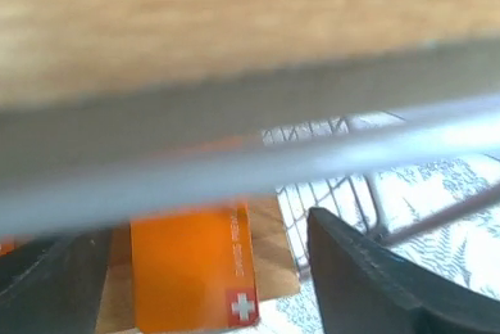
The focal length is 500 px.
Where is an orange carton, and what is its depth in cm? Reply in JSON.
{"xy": [194, 279], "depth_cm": 14.3}
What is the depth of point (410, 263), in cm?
9.8
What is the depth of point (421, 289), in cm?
8.4
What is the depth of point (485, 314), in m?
0.072
